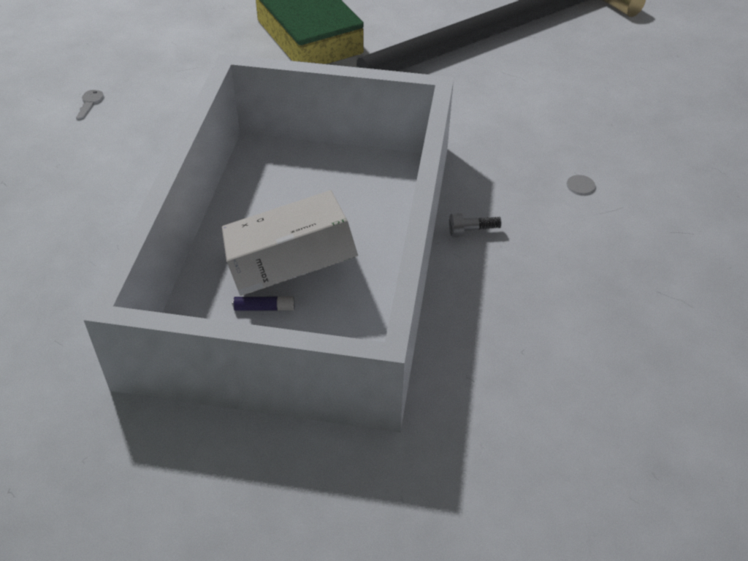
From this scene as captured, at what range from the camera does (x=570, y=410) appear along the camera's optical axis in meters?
0.580

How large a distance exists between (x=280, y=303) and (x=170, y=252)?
9.0 cm

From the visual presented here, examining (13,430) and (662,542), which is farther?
(13,430)

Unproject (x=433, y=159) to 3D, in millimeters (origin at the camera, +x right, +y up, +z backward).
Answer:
(44, 90, -640)

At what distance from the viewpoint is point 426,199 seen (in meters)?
0.610

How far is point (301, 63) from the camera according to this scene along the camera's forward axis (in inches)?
28.50

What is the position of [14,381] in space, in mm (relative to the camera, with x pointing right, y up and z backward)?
(-247, -69, -592)

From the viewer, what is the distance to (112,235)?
2.262 ft

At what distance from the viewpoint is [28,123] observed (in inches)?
31.00

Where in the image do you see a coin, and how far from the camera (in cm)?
(581, 185), 73.3 cm

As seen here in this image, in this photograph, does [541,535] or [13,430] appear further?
[13,430]

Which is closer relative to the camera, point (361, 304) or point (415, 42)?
point (361, 304)

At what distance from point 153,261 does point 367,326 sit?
15.8 centimetres

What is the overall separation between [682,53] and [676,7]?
91 mm

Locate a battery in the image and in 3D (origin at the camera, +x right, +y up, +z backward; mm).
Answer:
(263, 303), at (-80, -17, -626)

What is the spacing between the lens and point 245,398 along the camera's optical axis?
567 mm

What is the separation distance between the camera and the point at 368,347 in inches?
20.45

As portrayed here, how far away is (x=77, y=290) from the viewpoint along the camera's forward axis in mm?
649

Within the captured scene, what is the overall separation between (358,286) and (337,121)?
17.4cm
